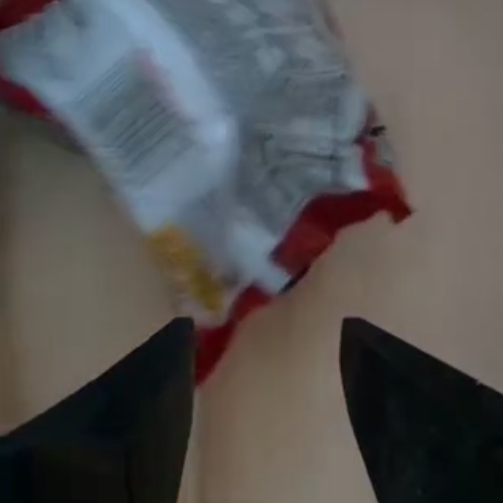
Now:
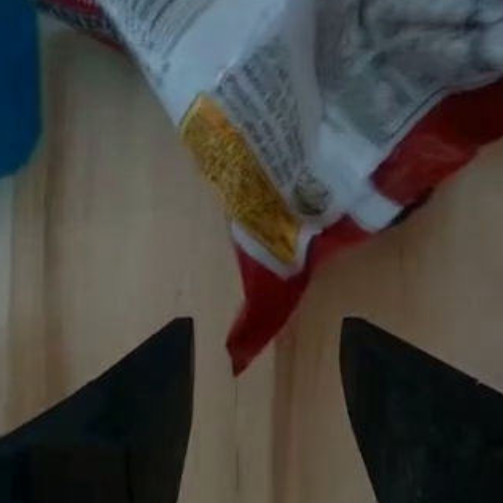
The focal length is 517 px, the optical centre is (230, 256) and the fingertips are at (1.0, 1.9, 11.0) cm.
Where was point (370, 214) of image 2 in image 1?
[270, 281]
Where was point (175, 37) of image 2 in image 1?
[149, 176]
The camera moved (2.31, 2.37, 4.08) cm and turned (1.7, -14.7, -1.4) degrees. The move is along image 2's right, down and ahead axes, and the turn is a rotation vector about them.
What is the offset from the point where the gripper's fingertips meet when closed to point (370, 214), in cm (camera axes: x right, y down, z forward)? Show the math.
In image 1: (270, 281)
Lens distortion: small
Corrected for the turn = (270, 281) rotated by (-1.7, 14.7, 1.4) degrees = (409, 301)
Shift in y = 301 − 214 = 87 px
Pixels from centre = 301 − 256 = 45 px
Depth = (focal length × move down − pixels from centre × move ahead) ÷ shift = (517 × 2.37 − 45 × 4.08) ÷ 87 = (1225.29 − 183.6) ÷ 87 = 1041.69 ÷ 87 = 12.0 cm
Right of the camera = (x − centre x) × depth ÷ focal length = (370 − 230) × 12.0 ÷ 517 = 3.2 cm
Down from the camera = (y − centre y) × depth ÷ focal length = (214 − 256) × 12.0 ÷ 517 = -1.0 cm
From the fingertips = (right, down, depth) − fingertips = (3.2, -1.0, 12.0) − (1.0, 1.9, 11.0) = (2.2, -2.9, 1.0) cm
Would the fingertips close on that exact spot? no
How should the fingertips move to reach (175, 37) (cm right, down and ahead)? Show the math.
In image 1: (149, 176)
Lens distortion: small
Corrected for the turn = (149, 176) rotated by (-1.7, 14.7, 1.4) degrees = (284, 192)
Shift in y = 192 − 37 = 155 px
Pixels from centre = 192 − 256 = -64 px
Depth = (focal length × move down − pixels from centre × move ahead) ÷ shift = (517 × 2.37 − (-64) × 4.08) ÷ 155 = (1225.29 − (-261.12)) ÷ 155 = 1486.41 ÷ 155 = 9.6 cm
Right of the camera = (x − centre x) × depth ÷ focal length = (175 − 230) × 9.6 ÷ 517 = -1.0 cm
Down from the camera = (y − centre y) × depth ÷ focal length = (37 − 256) × 9.6 ÷ 517 = -4.1 cm
From the fingertips = (right, down, depth) − fingertips = (-1.0, -4.1, 9.6) − (1.0, 1.9, 11.0) = (-2.0, -6.0, -1.4) cm
Would the fingertips close on that exact spot? no
